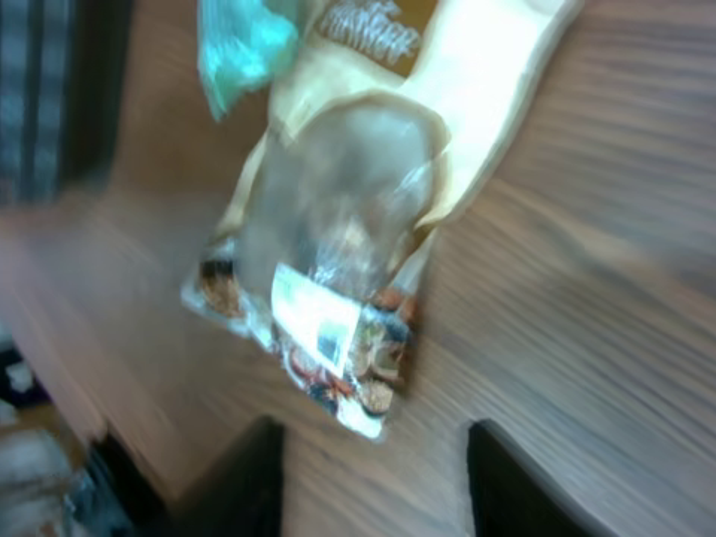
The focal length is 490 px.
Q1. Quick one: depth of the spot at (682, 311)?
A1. About 16.4 cm.

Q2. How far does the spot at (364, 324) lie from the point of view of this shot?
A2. About 21.8 cm.

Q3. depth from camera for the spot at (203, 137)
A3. About 33.0 cm.

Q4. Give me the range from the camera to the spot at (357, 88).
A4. About 21.2 cm.

